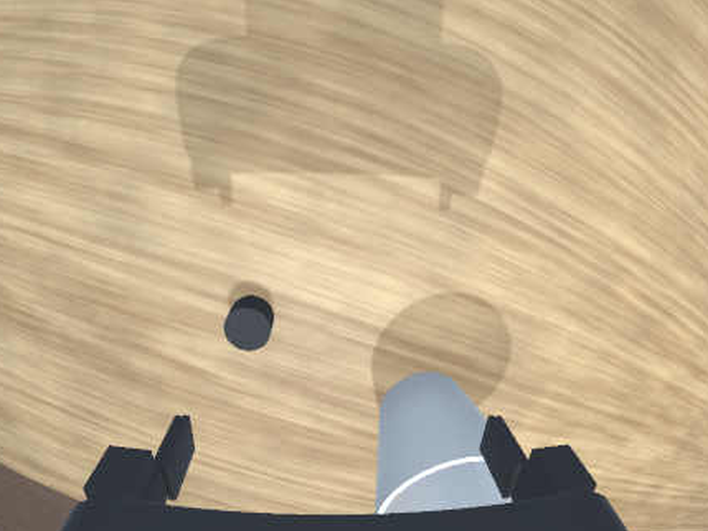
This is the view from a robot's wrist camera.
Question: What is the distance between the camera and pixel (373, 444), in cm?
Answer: 27.7

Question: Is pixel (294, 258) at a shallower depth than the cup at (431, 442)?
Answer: Nope.

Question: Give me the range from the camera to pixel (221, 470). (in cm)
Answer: 27.6

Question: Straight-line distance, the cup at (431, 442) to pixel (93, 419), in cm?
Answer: 24.7

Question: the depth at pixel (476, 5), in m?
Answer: 0.201

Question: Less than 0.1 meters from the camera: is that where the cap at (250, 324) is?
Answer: Nope.

